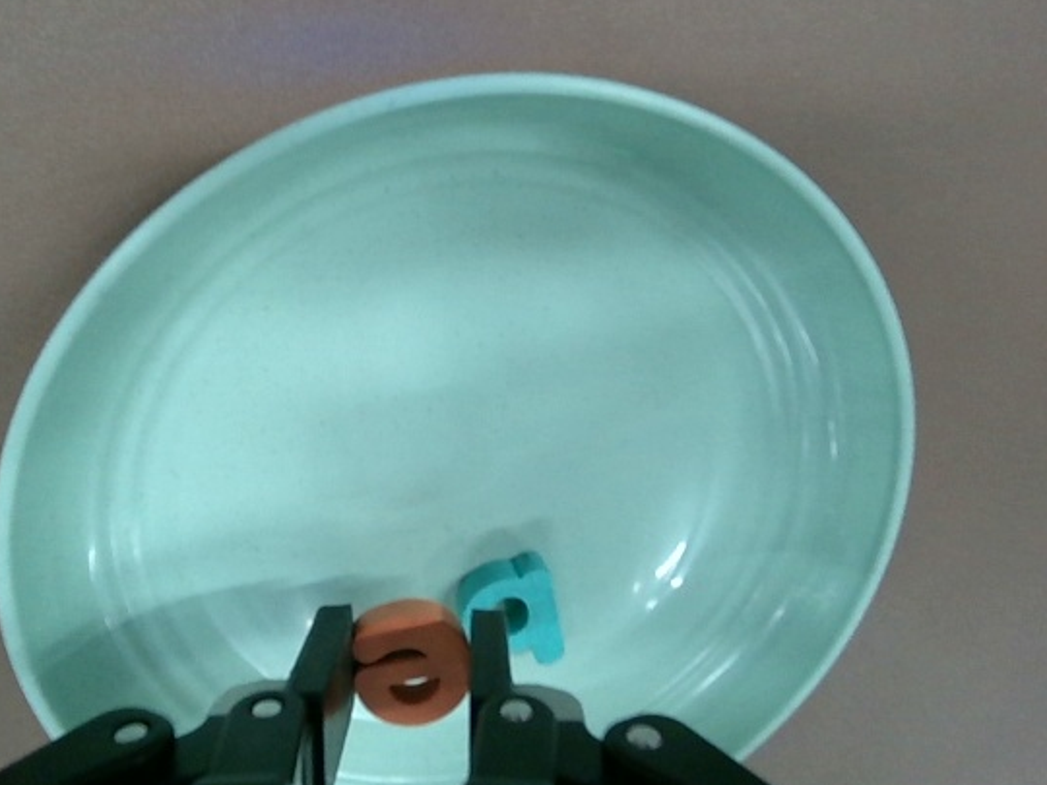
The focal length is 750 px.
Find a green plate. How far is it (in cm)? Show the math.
Location: (227, 400)
Edges: (22, 396), (914, 426)
Apparent span = sqrt((914 - 22)^2 + (426 - 396)^2) = 893 px
Physical span: about 18.5 cm
Distance = focal length * physical span / apparent span = 750 * 18.5 / 893 = 15.5 cm
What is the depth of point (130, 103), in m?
0.14
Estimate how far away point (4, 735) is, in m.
0.18
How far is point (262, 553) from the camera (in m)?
0.17
